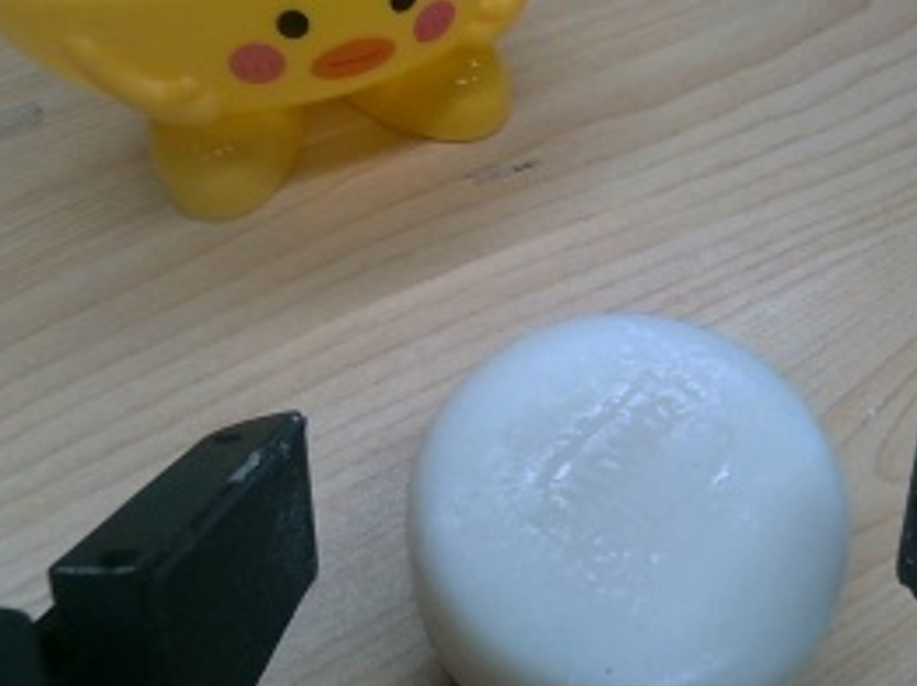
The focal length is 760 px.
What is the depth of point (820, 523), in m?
0.107
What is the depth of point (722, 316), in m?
0.168
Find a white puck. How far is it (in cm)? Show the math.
Position in the image: (631, 526)
Edges: (414, 586), (839, 480)
Apparent size = √((839 − 414)² + (586 − 480)²) = 438 px
Real size ≈ 6.2 cm
Depth = focal length × real size / apparent size = 760 × 6.2 / 438 = 10.8 cm
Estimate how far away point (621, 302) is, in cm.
16.9
